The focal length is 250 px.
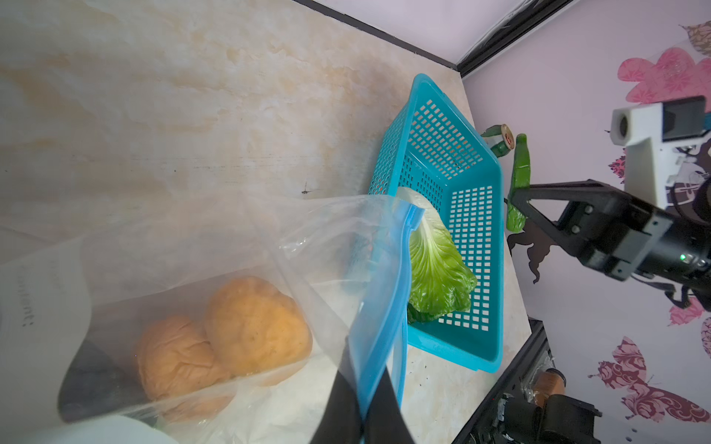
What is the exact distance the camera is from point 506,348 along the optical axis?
56.1 cm

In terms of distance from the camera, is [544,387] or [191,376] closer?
[191,376]

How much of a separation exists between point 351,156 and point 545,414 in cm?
52.8

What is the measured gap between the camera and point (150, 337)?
0.565 ft

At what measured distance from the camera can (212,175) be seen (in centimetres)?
26.8

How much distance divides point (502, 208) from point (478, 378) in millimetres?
309

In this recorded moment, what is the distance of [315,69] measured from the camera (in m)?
0.39

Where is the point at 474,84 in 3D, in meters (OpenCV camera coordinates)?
(0.348, -0.361, 0.751)

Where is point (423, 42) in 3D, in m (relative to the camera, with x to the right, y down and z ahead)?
(0.160, -0.397, 0.622)

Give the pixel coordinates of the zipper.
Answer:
(401,290)

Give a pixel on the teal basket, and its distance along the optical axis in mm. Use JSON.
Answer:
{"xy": [454, 347], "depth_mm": 288}

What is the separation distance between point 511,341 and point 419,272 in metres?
0.43

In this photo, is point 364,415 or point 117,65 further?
point 117,65

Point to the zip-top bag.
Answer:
(192, 246)

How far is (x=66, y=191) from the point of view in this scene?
7.89 inches

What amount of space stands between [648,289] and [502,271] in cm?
42.5

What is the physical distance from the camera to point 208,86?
0.28 m

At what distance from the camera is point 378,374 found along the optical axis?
7.0 centimetres

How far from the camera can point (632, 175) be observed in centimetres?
23.4

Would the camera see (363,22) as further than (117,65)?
Yes
